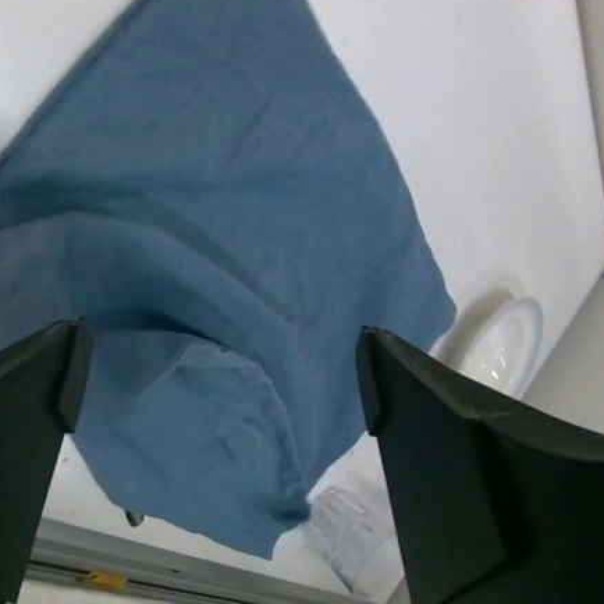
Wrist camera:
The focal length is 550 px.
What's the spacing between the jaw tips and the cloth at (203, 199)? Distance is 9.3 inches.
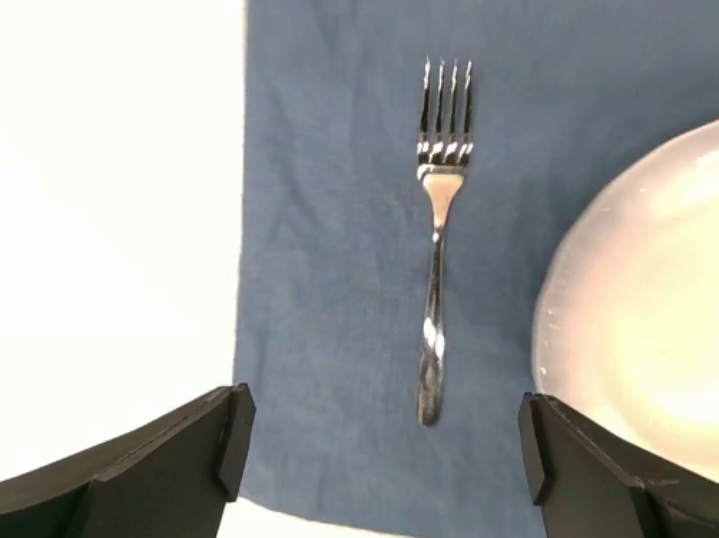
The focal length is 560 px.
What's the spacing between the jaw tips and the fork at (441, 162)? Distance is 6.7 inches.
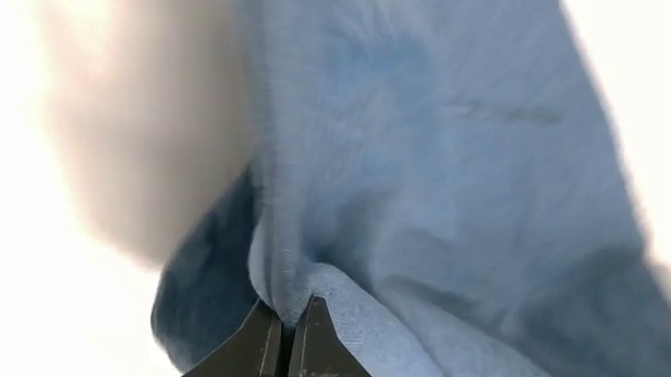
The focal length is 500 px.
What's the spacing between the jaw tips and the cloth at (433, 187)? Distance is 9.3 inches.
